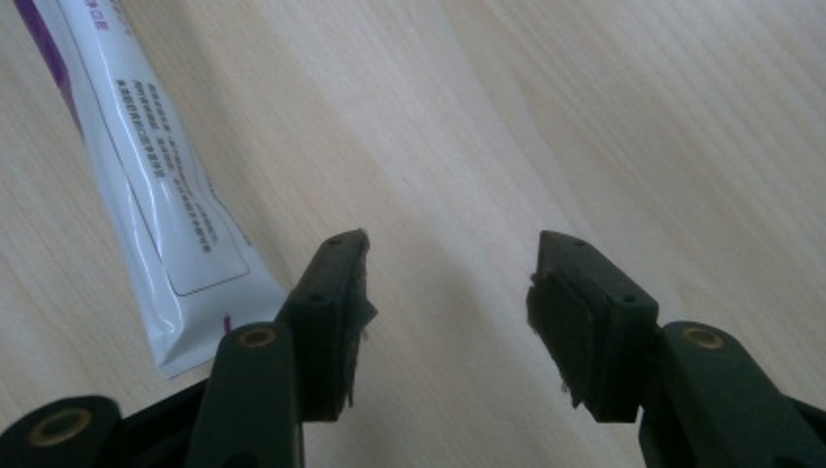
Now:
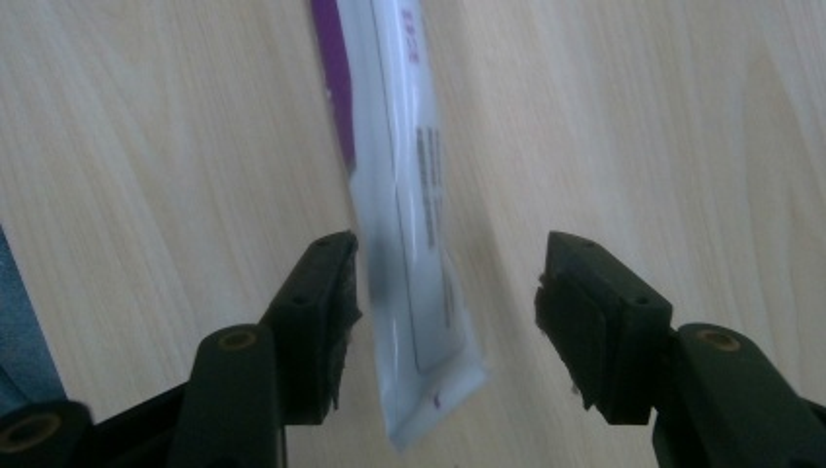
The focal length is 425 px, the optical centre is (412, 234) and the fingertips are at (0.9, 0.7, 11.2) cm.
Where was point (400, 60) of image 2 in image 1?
[90, 29]
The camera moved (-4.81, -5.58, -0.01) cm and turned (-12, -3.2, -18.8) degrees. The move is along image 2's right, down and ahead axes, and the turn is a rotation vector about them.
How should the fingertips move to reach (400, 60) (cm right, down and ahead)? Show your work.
Match in image 1: (90, 29)
Lens distortion: small
Without the rotation = (90, 29) rotated by (12, 3.2, 18.8) degrees = (184, -190)
Disparity in y = -190 - 60 = -250 px
Pixels from centre = -190 - 234 = -424 px
Depth = (focal length * move down - pixels from centre * move ahead) / disparity = (425 * (-5.58) - (-424) * (-0.01)) / (-250) = (-2371.5 - 4.24) / (-250) = -2375.74 / (-250) = 9.5 cm
Right of the camera = (x - centre x) * depth / focal length = (400 - 412) * 9.5 / 425 = -0.3 cm
Down from the camera = (y - centre y) * depth / focal length = (60 - 234) * 9.5 / 425 = -3.9 cm
From the fingertips = (right, down, depth) - fingertips = (-0.3, -3.9, 9.5) - (0.9, 0.7, 11.2) = (-1.2, -4.6, -1.7) cm
Between the fingers? no
